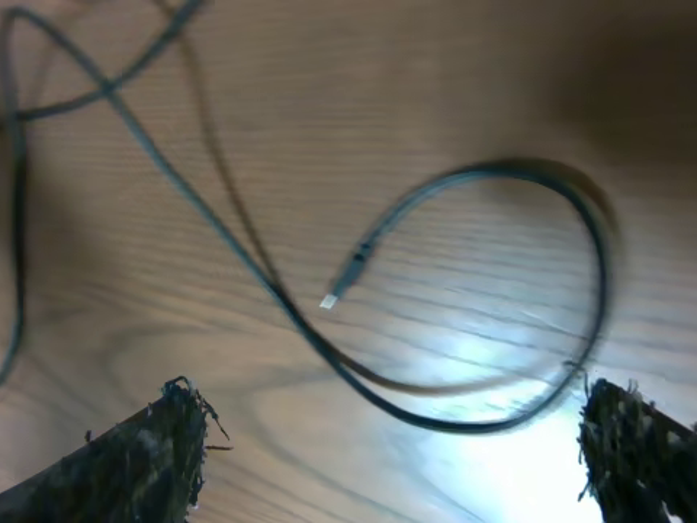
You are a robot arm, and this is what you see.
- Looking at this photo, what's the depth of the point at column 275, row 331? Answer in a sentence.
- Along the camera's viewing axis, the point at column 275, row 331 is 24.0 centimetres out.
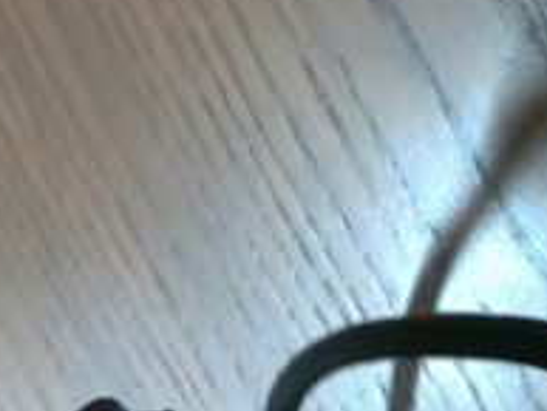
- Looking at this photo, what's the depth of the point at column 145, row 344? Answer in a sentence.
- Along the camera's viewing axis, the point at column 145, row 344 is 18.2 centimetres out.
